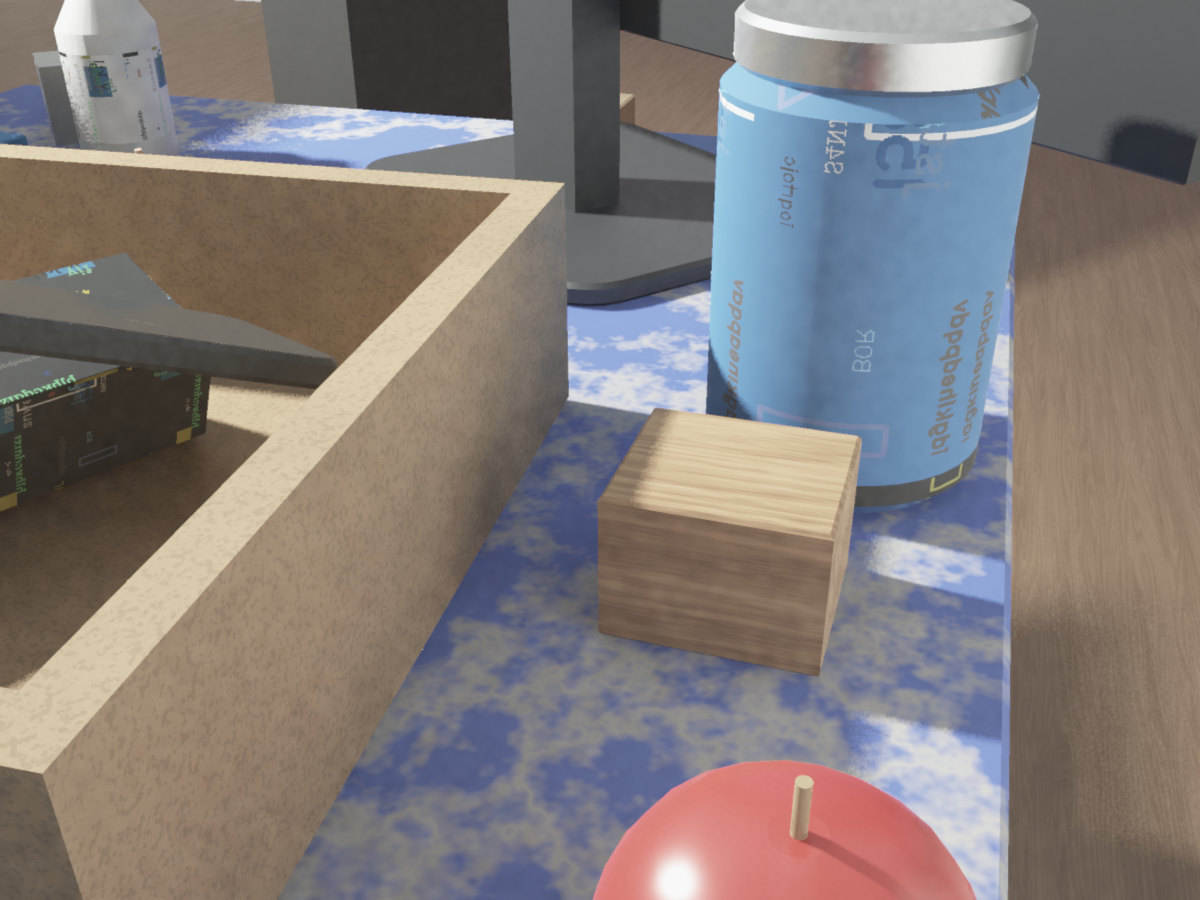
- measured depth of the block at pixel (728, 538): 274 mm.
- spatial distance the jar at pixel (869, 225) to the block at pixel (728, 538): 89 mm.
- nearer the camera, the spot at (1178, 147) or the spot at (1126, 247): The spot at (1178, 147).
- nearest to cam (the spot at (604, 797)|the jar at pixel (869, 225)): The spot at (604, 797).
- closer: the spot at (814, 443) or the spot at (1046, 48): The spot at (814, 443).
- measured depth of the spot at (867, 292): 309 mm.
- the spot at (766, 117) camera range: 302 mm.
